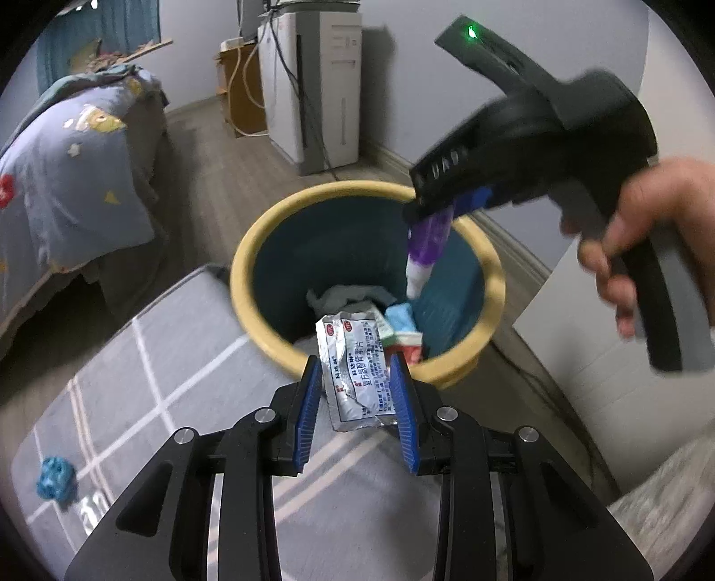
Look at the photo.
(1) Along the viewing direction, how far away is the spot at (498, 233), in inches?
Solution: 23.5 inches
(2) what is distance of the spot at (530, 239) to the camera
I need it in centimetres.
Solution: 53.0 centimetres
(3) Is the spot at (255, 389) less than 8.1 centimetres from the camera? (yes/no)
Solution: no
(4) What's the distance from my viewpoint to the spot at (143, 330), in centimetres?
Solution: 22.4 centimetres
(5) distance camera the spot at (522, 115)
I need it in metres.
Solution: 0.071 metres
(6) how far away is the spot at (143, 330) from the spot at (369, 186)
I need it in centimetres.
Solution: 31.1 centimetres
